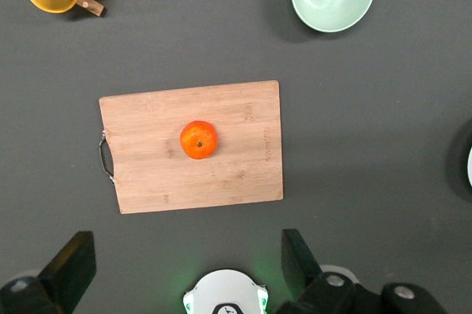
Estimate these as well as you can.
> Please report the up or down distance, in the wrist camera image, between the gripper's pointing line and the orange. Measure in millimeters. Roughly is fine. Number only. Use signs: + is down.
-13
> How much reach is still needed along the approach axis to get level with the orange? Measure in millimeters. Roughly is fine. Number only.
392
